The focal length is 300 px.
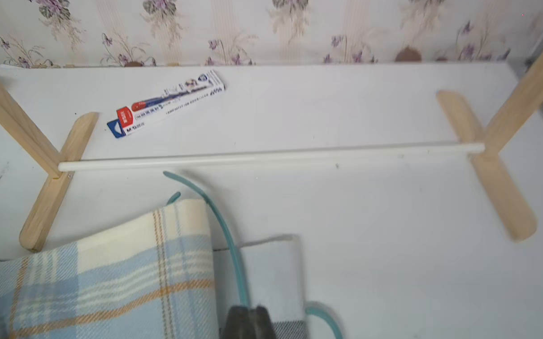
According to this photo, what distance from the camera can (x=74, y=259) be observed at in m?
0.322

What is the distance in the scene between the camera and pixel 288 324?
0.310 metres

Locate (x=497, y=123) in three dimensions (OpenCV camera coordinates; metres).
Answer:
(0.269, -0.053, 0.390)

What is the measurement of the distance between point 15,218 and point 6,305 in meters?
0.132

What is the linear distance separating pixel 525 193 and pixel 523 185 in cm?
1.2

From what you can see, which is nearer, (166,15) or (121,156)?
(121,156)

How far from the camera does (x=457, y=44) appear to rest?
55.9 centimetres

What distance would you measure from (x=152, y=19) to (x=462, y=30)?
1.799 ft

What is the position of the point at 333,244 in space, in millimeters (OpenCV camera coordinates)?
(70, 81, 369)

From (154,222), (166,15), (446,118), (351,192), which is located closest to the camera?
(154,222)

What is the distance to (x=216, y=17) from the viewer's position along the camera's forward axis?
0.525 m

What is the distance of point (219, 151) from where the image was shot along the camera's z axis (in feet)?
1.466

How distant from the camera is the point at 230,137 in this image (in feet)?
1.513

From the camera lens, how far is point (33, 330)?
0.945ft

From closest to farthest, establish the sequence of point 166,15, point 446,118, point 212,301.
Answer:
point 212,301 → point 446,118 → point 166,15

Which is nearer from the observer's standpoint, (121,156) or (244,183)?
(244,183)

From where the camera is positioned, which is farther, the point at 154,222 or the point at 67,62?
the point at 67,62

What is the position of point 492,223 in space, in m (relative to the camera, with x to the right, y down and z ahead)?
(0.255, 0.057, 0.384)

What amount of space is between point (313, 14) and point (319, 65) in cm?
8.3

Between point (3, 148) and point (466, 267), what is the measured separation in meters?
0.675

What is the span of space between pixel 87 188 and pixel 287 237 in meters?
0.291

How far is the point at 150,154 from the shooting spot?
44.6 cm

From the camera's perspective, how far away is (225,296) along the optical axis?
1.072ft
